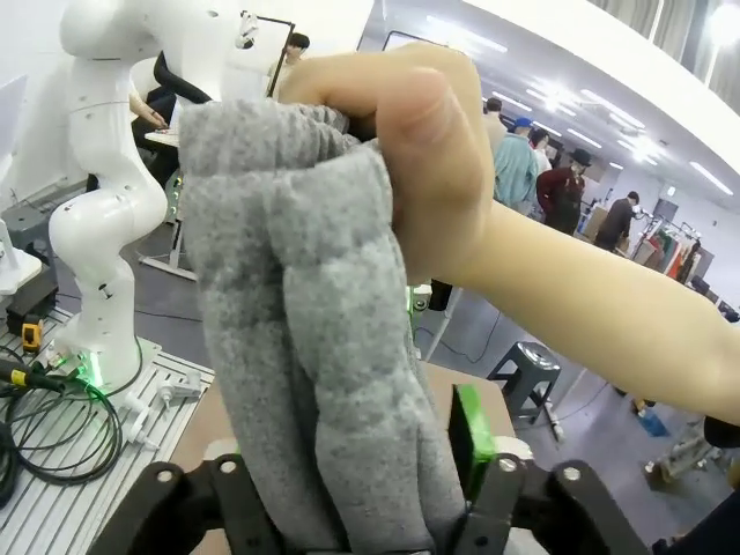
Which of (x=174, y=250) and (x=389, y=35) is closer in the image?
(x=174, y=250)

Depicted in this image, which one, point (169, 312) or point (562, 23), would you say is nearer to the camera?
point (169, 312)

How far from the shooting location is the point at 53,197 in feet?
8.36

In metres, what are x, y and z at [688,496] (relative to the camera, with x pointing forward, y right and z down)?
(2.020, 2.204, 1.441)

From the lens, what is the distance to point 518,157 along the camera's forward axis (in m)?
3.58

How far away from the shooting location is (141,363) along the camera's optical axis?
0.76m

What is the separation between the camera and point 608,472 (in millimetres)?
2109

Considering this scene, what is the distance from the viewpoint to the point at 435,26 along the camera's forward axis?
13.522 feet

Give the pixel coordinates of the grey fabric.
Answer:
[311, 347]

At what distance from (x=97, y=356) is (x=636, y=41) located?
4521 mm

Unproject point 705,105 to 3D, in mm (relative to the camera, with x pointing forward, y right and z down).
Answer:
(3069, 3549, -1936)

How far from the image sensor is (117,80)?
51.1 centimetres

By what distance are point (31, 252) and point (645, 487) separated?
12.245 feet

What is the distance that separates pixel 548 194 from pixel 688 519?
300.0 centimetres

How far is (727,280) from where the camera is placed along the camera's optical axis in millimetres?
4271

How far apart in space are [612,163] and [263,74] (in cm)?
530.4

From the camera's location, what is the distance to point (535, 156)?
3655 mm
